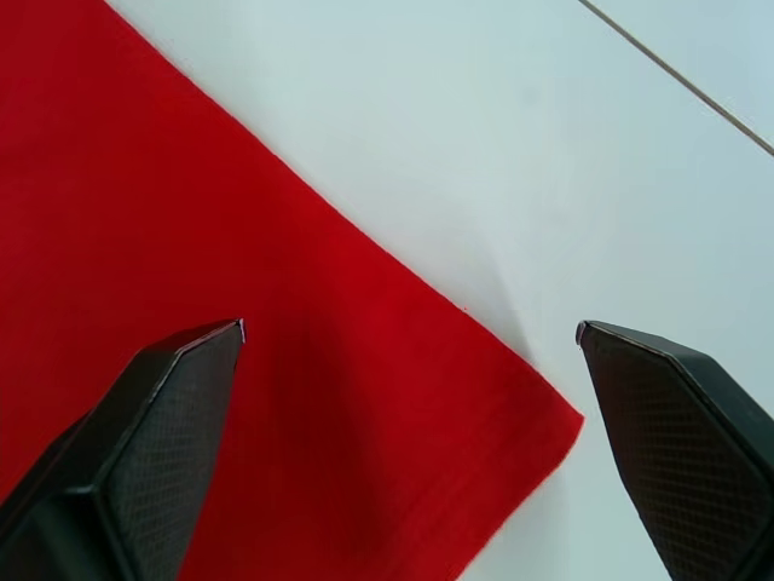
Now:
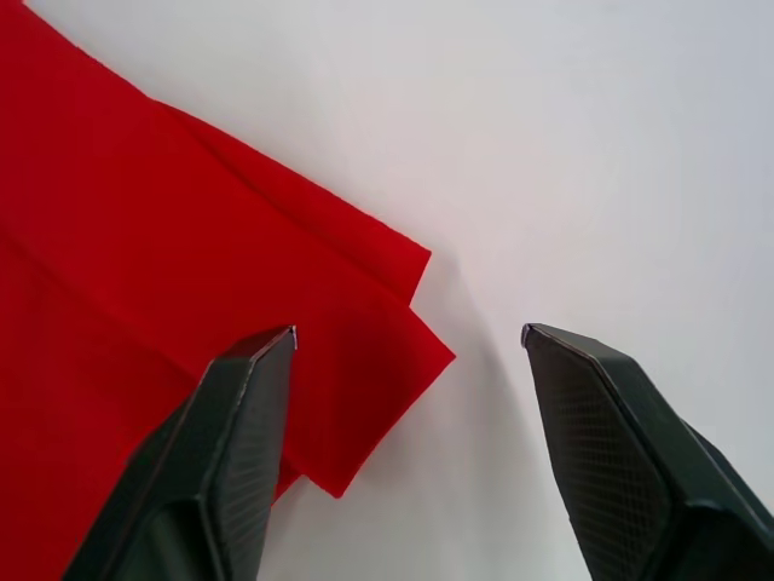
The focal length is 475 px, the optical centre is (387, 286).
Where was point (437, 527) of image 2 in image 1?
out of view
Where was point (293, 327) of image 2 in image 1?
on the gripper
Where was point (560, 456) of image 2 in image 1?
on the gripper
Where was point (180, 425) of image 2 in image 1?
on the gripper
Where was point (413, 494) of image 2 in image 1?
out of view
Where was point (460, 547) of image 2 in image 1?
out of view
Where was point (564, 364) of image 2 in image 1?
on the gripper
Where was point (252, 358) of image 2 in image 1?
on the gripper
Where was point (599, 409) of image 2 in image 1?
on the gripper
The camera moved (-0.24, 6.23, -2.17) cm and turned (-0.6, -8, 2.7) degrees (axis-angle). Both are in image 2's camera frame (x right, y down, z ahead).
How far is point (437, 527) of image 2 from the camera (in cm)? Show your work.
In image 1: out of view, so can't triangulate
Estimated depth ≈ 10.5 cm
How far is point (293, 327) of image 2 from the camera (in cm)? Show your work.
In image 1: it moves with the camera, so can't triangulate
Estimated depth ≈ 10.0 cm
